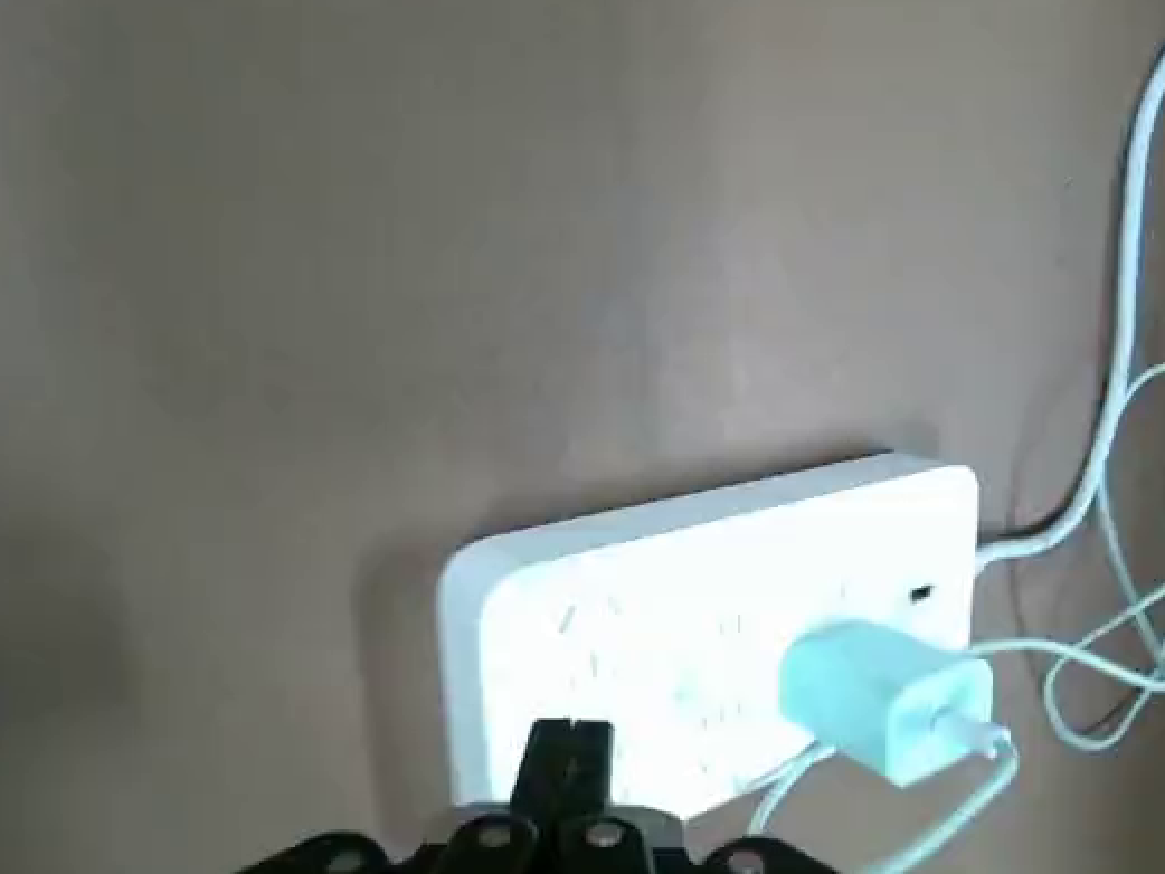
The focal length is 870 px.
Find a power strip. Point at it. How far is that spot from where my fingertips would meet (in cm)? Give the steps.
Where the fingertips would meet: at (575, 765), depth ≈ 15.6 cm
Power strip: at (649, 618), depth ≈ 22.1 cm
Ahead = object depth - fingertip depth = 22.1 - 15.6 = 6.5 cm
Right of the fingertips ≈ 1.6 cm
Down from the fingertips ≈ -1.7 cm
Total distance = sqrt(ahead^2 + right^2 + down^2) = sqrt(6.5^2 + 1.6^2 + (-1.7)^2) = 6.9 cm
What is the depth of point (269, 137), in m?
0.179
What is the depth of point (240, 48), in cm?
17.3
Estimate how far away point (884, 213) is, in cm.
28.3
